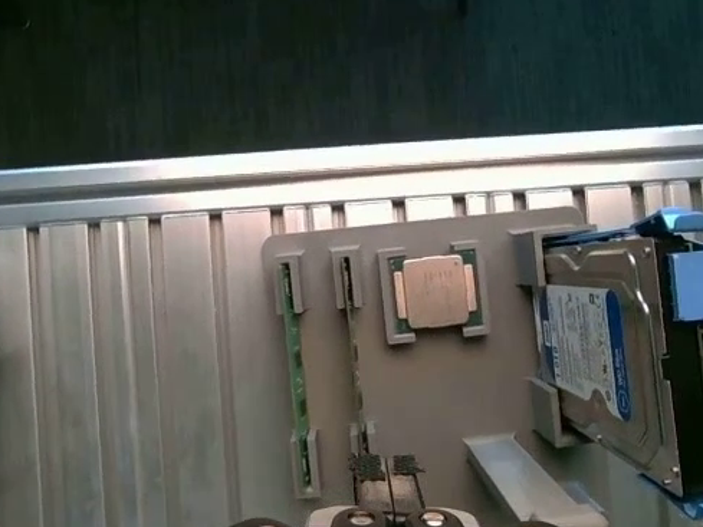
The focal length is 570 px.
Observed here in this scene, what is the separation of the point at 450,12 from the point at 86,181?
42.14 inches

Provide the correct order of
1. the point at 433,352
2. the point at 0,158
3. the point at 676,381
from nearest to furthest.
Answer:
the point at 676,381 < the point at 433,352 < the point at 0,158

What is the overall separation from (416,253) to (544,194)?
3.73 inches

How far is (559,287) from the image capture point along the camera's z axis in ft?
1.014

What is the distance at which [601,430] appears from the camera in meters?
0.276

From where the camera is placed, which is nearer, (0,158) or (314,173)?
(314,173)

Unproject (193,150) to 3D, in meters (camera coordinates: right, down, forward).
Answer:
(-0.336, -0.241, 1.200)

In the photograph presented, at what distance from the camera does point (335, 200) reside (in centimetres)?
37.0

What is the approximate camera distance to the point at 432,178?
372 millimetres

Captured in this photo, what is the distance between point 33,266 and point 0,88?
1.056 m

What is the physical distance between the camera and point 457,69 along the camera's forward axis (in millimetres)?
1225

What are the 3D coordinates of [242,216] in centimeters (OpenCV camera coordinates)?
(-7.1, -3.1, 36.9)

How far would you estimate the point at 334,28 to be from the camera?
121.9 centimetres

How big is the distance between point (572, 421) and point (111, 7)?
1.274m

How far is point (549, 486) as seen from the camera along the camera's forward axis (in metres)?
0.280

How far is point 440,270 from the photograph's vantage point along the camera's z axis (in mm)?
348

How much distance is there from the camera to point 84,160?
1.195 meters

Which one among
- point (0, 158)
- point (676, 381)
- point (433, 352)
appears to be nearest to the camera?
point (676, 381)

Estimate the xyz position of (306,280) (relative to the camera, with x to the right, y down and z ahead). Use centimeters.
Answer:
(-2.8, 1.1, 36.2)

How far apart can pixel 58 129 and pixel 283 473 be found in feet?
3.593

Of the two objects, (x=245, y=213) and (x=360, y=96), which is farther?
(x=360, y=96)

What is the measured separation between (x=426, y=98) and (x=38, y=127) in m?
0.830

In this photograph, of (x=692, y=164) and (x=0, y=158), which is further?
(x=0, y=158)
